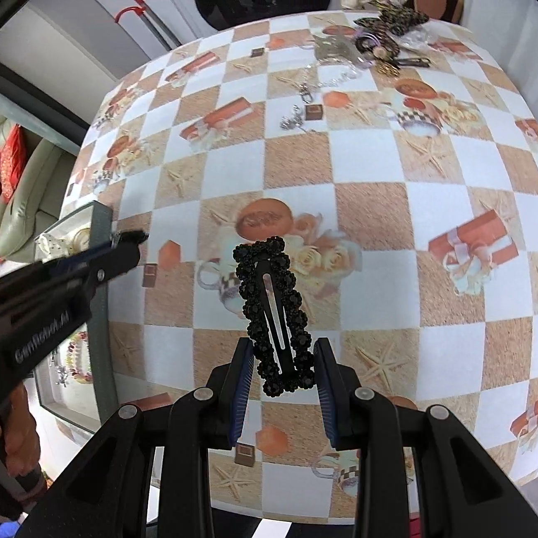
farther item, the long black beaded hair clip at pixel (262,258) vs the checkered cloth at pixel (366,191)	The checkered cloth
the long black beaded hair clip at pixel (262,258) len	8cm
